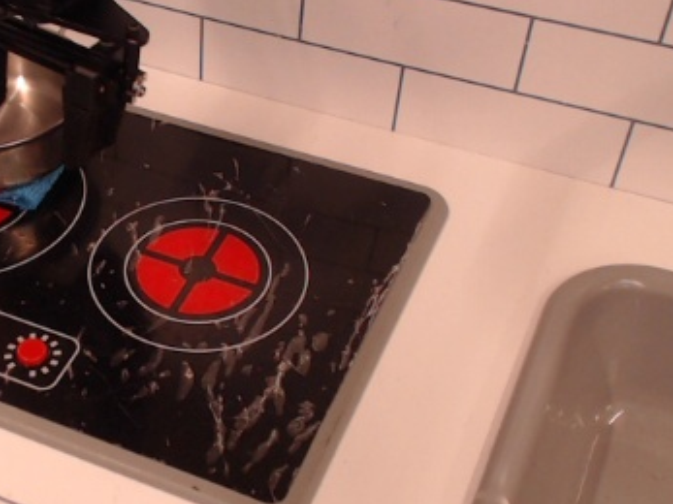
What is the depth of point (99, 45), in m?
0.453
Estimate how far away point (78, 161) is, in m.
0.478
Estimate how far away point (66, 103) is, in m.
0.461
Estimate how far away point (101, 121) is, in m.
0.485
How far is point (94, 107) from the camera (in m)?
0.456
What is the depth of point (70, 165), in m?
0.482
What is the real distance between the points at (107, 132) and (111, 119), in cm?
0.7
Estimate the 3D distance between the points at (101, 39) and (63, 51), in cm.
1.7
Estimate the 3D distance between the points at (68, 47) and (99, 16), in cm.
2.2
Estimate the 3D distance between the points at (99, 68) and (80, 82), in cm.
0.9
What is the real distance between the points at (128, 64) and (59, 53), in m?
0.032
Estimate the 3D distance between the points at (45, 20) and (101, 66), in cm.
2.8
